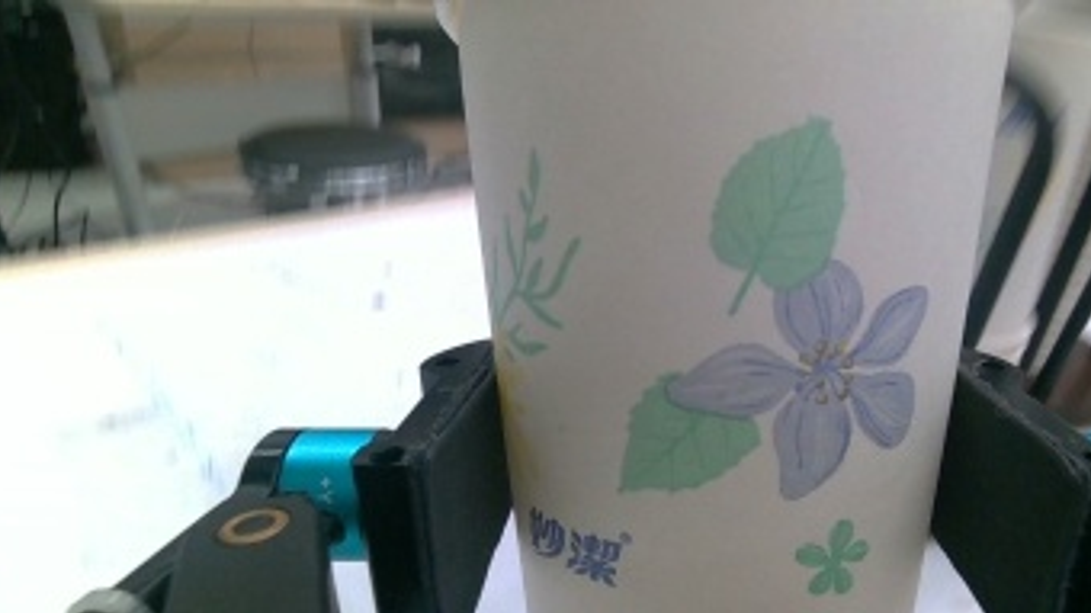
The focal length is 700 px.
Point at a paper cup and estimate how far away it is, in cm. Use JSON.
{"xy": [730, 146], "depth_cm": 6.7}
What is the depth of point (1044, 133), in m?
0.148
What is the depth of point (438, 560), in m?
0.075
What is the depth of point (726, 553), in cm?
8.0
